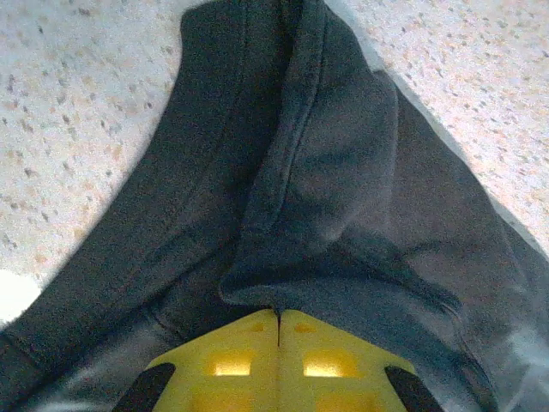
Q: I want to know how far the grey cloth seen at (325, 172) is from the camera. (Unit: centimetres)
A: Estimated at 13.9 centimetres.
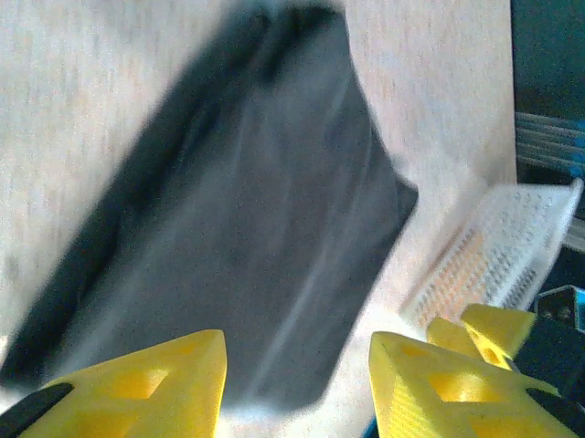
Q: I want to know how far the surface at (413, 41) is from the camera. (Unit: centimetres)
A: Estimated at 28.5 centimetres.
